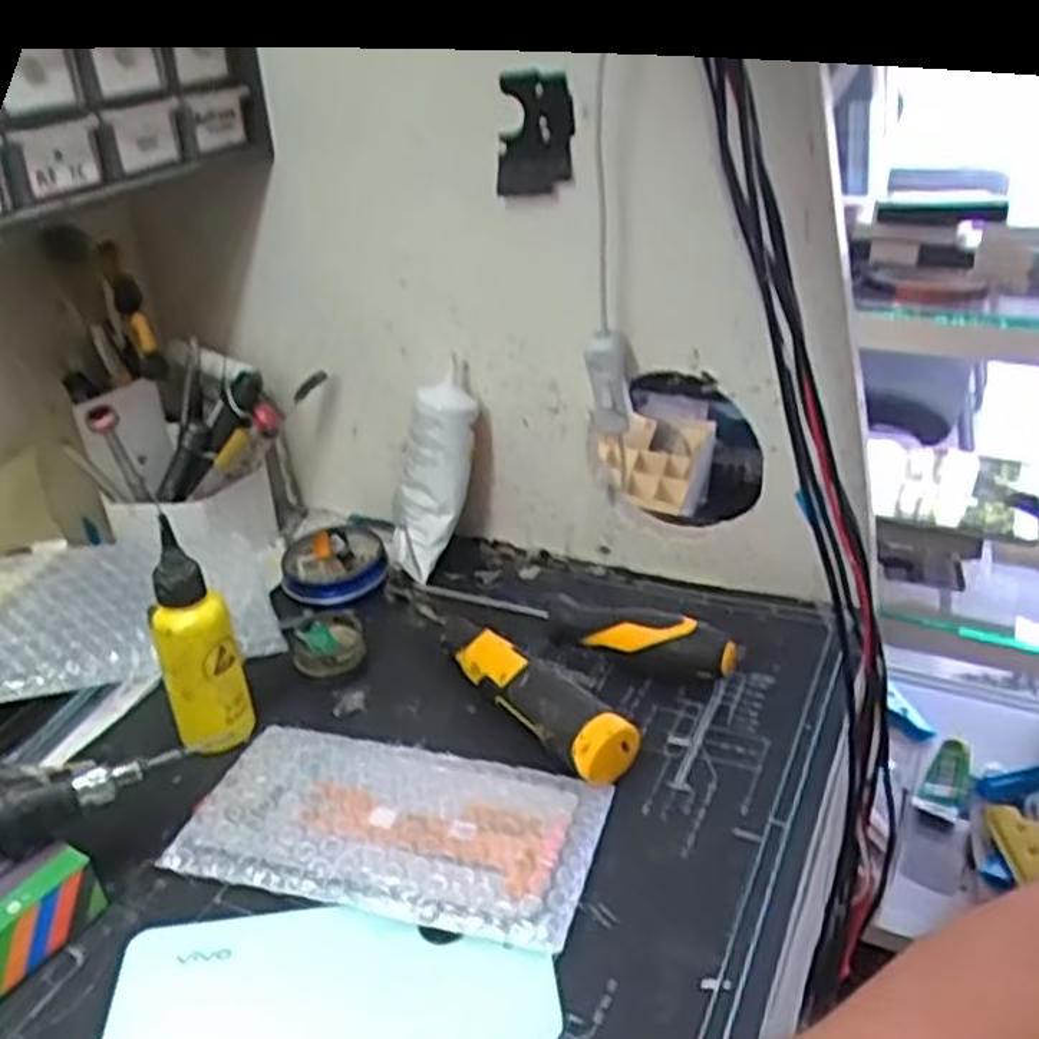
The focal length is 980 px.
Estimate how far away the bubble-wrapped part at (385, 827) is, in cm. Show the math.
Endpoints: (203, 798), (586, 880)
True size ≈ 16.9 cm
Size in pixels = √((586 - 203)² + (880 - 798)²) = 392 px
Distance = focal length × true size / size in pixels = 980 × 16.9 / 392 = 42.2 cm
